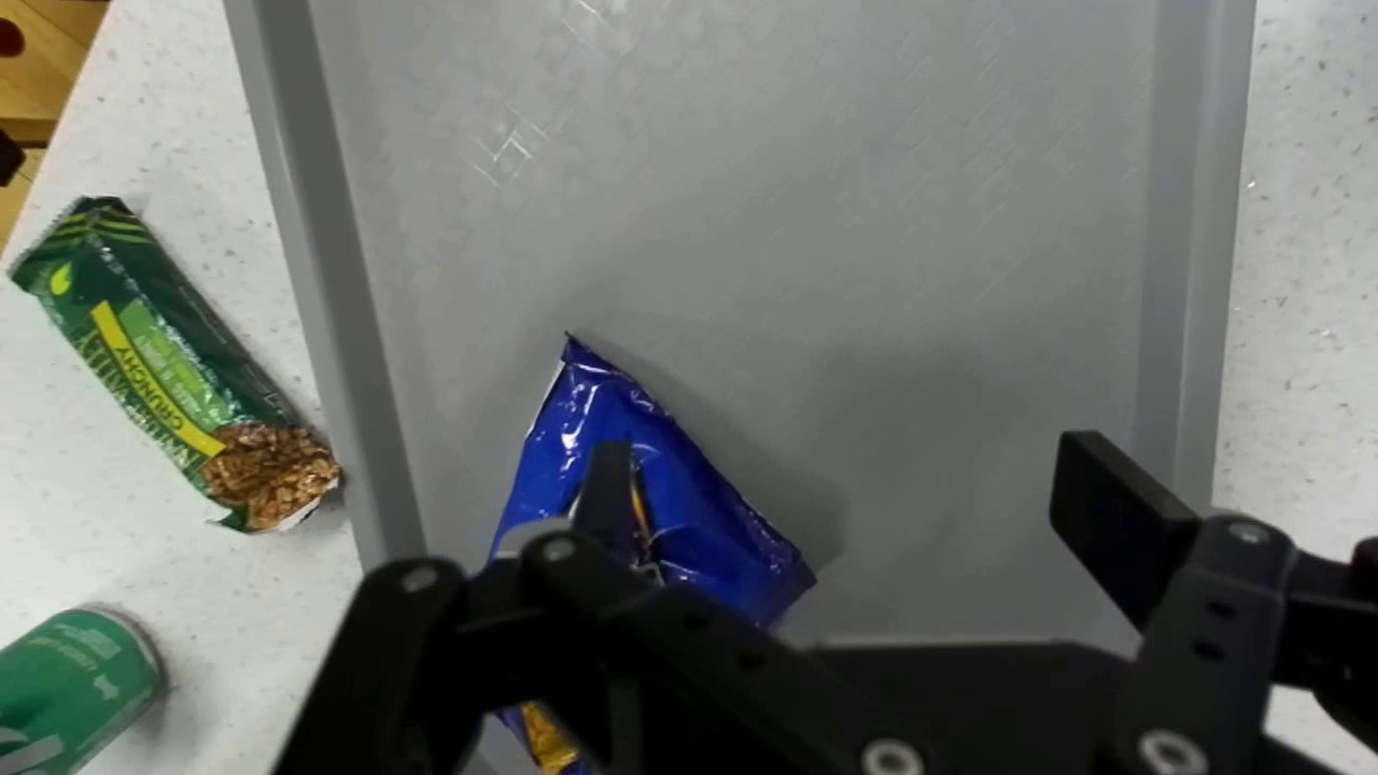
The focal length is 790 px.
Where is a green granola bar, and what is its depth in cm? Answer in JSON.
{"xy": [139, 346], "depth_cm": 28.0}
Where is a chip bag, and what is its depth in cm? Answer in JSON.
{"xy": [699, 529], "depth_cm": 24.7}
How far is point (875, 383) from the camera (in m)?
0.277
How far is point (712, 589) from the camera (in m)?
0.255
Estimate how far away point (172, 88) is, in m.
0.276
